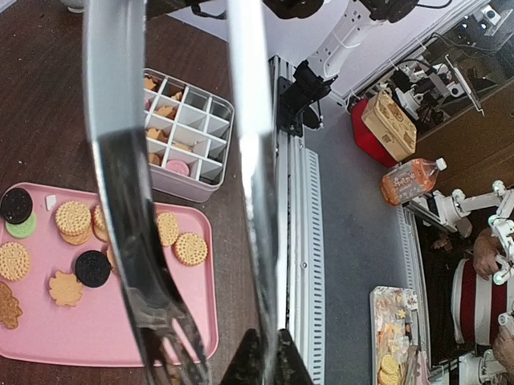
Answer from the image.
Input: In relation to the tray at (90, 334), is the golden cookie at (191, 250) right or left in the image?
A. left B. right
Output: B
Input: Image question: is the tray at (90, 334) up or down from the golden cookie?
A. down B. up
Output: A
